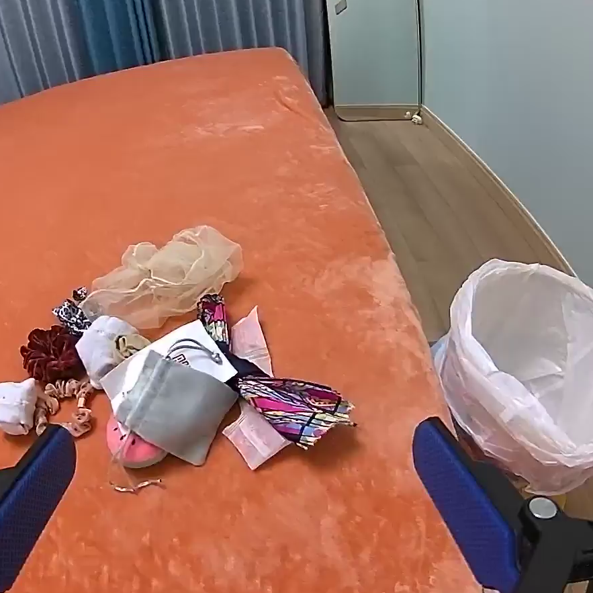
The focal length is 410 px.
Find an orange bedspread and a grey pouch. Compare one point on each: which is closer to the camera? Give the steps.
Orange bedspread: at (312, 579), depth ≈ 25.6 cm
Grey pouch: at (178, 406), depth ≈ 33.2 cm
Depths: 25.6 < 33.2
Closer to the camera: orange bedspread
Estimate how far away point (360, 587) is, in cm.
24.6
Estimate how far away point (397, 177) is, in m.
1.538
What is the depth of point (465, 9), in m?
1.207
